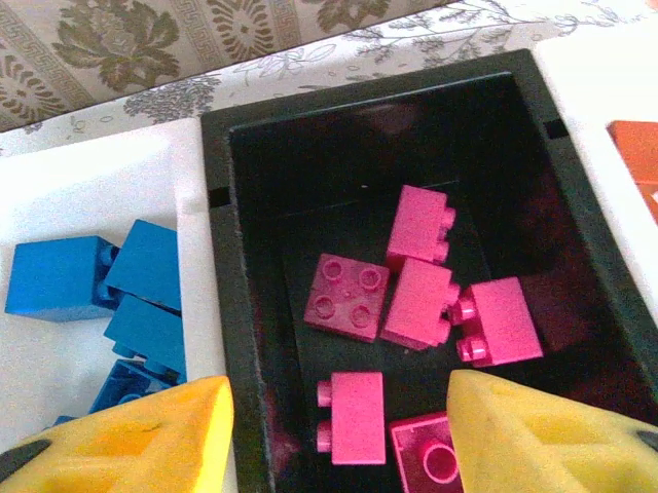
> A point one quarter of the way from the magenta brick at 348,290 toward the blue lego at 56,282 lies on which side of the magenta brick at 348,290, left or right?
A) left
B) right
A) left
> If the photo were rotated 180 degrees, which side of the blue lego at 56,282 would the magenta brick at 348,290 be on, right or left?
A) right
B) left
B) left
